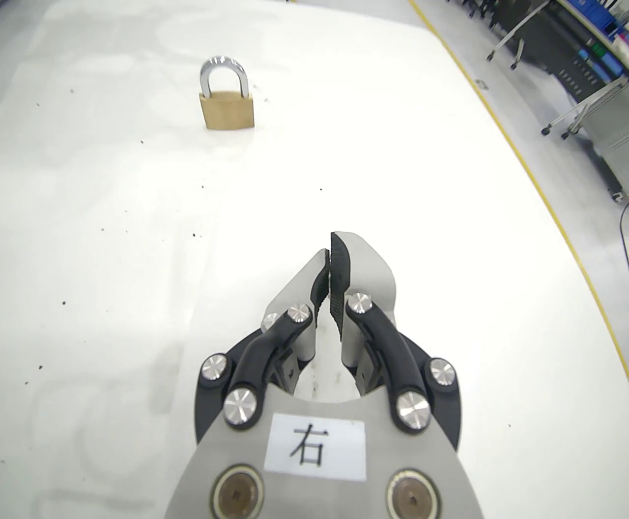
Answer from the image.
1. If I pad the canvas so the silver shackle ends up centred, which side needs the extra padding, left or right?
Left
2. Is the silver shackle closer to the image's left edge than to its right edge?
Yes
